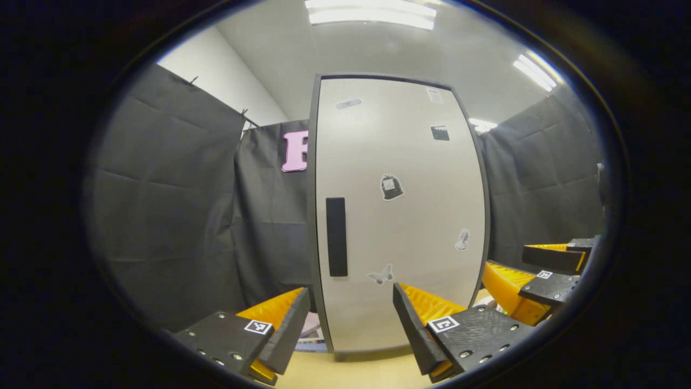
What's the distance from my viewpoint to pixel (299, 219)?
38.5in
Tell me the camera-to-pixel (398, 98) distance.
12.9in
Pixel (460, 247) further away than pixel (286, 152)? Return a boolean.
false
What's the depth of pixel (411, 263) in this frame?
11.1in
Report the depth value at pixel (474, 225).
11.5in
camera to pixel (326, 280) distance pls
11.1in
